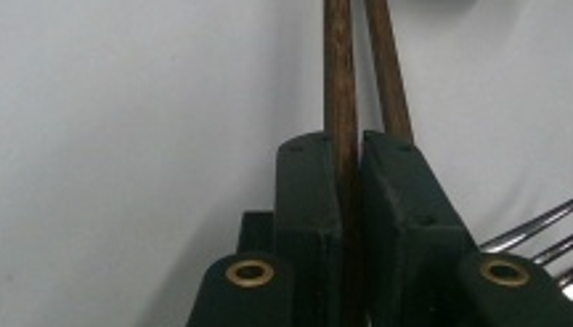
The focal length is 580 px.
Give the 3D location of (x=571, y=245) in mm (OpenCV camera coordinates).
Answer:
(64, 18, 128)

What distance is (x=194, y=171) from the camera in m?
0.13

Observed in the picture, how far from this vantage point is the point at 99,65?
14.2 cm

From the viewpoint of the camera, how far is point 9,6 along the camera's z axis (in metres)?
0.15

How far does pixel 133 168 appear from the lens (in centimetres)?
12.9

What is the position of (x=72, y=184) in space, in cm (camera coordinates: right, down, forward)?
(-4.7, 0.5, 12.6)

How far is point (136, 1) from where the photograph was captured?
15.3 cm

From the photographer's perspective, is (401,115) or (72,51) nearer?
(401,115)

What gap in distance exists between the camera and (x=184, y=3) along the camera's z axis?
0.15 m

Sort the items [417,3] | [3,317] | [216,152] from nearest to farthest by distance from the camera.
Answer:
[3,317], [216,152], [417,3]

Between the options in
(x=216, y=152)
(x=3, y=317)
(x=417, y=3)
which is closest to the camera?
(x=3, y=317)

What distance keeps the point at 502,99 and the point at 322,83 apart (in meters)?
0.05

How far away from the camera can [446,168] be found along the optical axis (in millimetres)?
135

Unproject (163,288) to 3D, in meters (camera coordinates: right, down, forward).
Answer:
(-0.025, 0.025, 0.117)

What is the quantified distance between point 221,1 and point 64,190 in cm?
6.6

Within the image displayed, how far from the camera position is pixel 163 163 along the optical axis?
0.13 metres

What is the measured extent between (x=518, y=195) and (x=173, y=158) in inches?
3.15

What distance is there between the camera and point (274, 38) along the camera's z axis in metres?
0.15

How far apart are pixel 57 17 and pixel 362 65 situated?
0.262 feet

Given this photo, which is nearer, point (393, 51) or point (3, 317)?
point (3, 317)

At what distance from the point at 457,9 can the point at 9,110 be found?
0.12 m
